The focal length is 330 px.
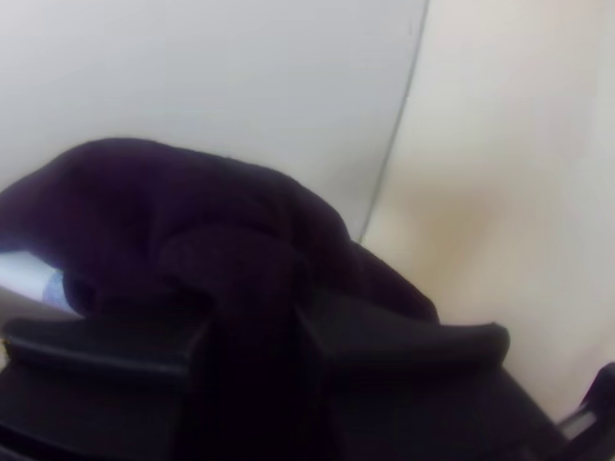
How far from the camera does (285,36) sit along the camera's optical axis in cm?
39.2

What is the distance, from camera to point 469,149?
0.480 m

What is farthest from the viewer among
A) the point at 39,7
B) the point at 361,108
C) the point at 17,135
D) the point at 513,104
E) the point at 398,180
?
the point at 398,180

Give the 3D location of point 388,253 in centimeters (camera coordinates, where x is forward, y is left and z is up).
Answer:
(63.6, -15.9, -4.7)

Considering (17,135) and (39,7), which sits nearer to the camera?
(39,7)

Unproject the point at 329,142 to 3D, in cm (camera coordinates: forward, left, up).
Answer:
(50.7, -3.7, 13.6)

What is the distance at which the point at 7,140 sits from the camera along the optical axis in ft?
0.992

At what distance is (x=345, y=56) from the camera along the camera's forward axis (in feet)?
1.444

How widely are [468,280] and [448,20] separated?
0.434 m

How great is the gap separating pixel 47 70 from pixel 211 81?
227mm

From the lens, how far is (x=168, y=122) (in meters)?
0.392

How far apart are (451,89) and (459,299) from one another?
0.349m

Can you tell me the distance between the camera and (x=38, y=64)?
276mm

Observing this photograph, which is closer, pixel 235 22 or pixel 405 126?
pixel 235 22

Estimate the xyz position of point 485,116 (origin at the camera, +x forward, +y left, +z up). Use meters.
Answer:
(0.444, -0.286, 0.166)

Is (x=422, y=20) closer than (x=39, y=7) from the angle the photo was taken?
No

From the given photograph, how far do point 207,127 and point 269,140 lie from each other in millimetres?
92

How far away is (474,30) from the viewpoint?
0.412 metres

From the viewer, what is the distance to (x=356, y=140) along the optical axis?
52.4 cm

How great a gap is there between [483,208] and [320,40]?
35.5cm

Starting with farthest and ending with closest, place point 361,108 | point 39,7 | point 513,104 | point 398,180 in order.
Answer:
point 398,180 → point 361,108 → point 513,104 → point 39,7

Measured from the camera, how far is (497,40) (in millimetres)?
386

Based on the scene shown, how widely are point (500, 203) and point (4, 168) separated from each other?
742 mm
